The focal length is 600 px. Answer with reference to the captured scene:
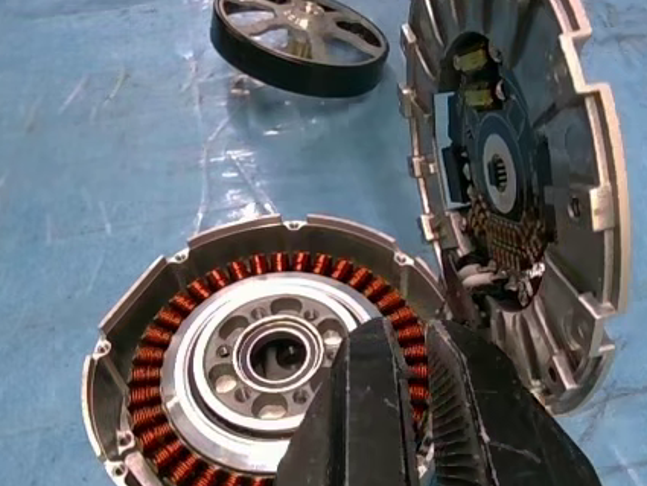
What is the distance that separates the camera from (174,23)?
351 mm

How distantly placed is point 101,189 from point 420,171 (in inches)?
5.88

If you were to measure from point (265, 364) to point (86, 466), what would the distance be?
2.36 inches

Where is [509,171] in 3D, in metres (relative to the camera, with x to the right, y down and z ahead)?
(0.035, -0.014, 0.115)

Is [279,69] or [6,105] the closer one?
[279,69]

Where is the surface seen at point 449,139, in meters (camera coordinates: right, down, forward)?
(0.030, -0.025, 0.145)

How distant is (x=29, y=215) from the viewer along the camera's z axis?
0.241m

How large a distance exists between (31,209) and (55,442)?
0.109 meters

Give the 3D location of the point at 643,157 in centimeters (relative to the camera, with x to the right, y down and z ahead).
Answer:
(13.4, -3.6, 24.8)

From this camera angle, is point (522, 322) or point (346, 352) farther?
point (522, 322)

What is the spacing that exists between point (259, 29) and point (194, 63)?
0.188 feet

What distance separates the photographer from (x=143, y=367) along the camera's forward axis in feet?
0.509

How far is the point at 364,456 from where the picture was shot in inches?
2.55

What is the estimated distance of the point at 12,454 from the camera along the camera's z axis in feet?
0.556

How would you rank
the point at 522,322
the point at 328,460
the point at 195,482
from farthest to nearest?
the point at 195,482
the point at 522,322
the point at 328,460

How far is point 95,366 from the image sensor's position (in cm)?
15.0

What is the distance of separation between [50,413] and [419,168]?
0.129 meters

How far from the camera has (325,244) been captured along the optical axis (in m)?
0.181

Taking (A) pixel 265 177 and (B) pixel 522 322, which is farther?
(A) pixel 265 177

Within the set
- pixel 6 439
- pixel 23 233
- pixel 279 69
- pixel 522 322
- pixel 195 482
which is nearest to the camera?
pixel 522 322

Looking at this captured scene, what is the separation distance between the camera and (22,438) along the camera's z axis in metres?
0.173

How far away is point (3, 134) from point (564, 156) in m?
0.270

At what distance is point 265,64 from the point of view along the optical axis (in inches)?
10.28
